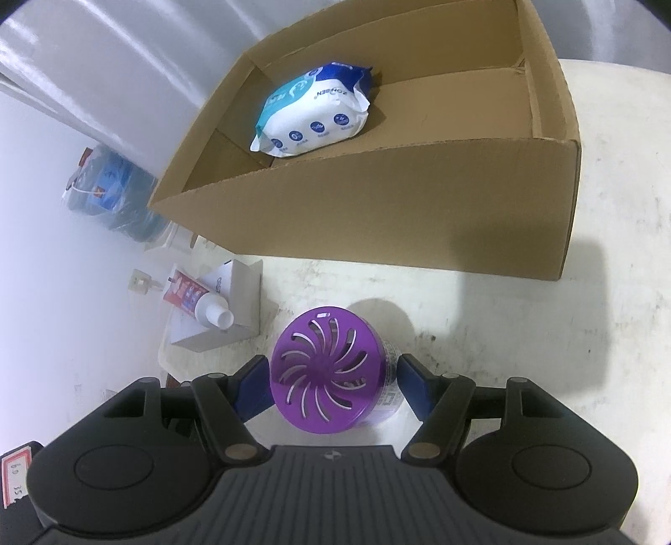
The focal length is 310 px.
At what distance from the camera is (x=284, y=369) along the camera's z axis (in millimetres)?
138

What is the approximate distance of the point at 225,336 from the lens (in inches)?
10.32

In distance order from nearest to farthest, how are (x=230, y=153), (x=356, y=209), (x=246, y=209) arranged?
(x=356, y=209)
(x=246, y=209)
(x=230, y=153)

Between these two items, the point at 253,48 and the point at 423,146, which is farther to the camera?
the point at 253,48

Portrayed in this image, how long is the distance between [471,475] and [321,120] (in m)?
0.277

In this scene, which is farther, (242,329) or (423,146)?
(242,329)

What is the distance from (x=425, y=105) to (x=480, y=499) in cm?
28.9

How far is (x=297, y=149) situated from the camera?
0.295m

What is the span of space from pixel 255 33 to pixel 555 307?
55.9cm

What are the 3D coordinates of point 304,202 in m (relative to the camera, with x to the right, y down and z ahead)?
(-0.017, -0.042, 0.155)

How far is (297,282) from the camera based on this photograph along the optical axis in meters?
0.255

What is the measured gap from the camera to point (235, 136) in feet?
0.959

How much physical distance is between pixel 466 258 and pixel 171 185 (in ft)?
0.820

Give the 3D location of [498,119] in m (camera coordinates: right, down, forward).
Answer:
(0.127, -0.131, 0.198)

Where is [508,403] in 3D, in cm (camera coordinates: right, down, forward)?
(4.5, 3.1, 6.9)

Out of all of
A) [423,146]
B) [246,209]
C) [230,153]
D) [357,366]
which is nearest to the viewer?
[423,146]

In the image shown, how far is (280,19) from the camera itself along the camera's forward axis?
12.32 inches

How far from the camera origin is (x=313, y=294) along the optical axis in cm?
24.2

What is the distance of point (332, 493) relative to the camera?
0.150ft

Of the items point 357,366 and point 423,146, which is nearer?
point 423,146

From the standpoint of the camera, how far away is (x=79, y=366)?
0.886 meters

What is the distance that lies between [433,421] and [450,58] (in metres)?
0.302

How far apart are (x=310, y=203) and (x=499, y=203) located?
0.297 ft
